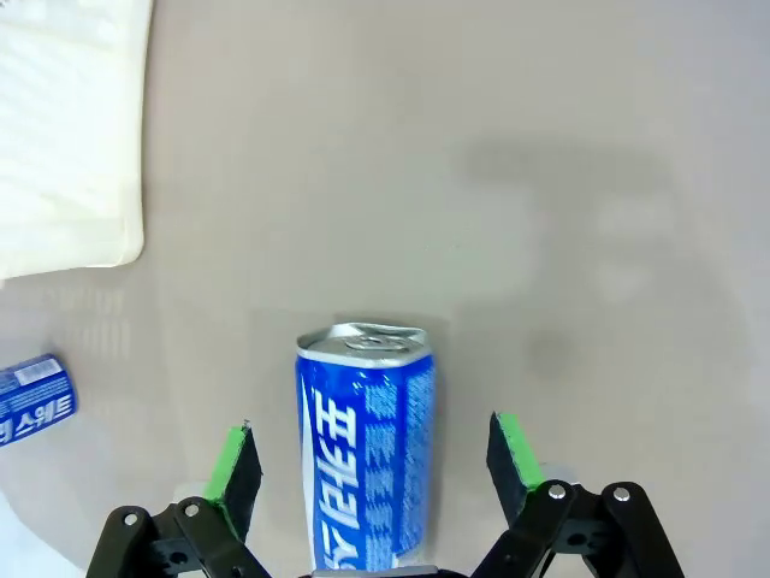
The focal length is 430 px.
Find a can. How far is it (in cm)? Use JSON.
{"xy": [365, 373], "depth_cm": 13.9}
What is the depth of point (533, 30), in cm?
14.2
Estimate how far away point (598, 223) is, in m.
0.151
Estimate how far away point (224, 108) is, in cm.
18.6
